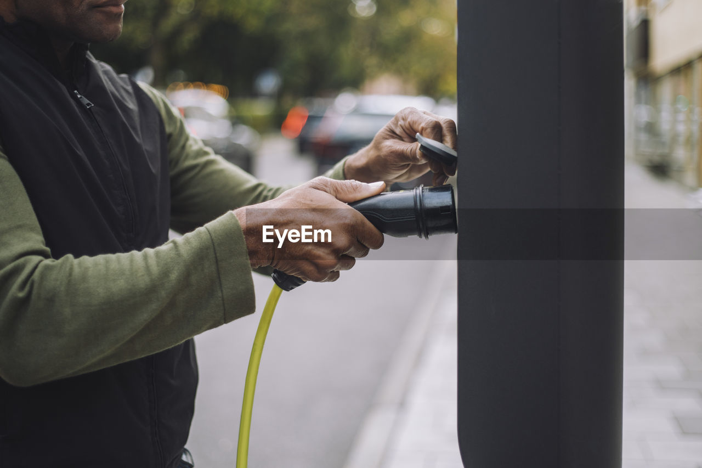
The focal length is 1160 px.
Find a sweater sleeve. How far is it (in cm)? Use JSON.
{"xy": [206, 175], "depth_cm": 166.9}
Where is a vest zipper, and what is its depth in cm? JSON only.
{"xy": [117, 162], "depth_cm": 135.9}
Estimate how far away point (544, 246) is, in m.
1.091
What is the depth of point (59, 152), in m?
1.271
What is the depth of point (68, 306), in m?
1.139
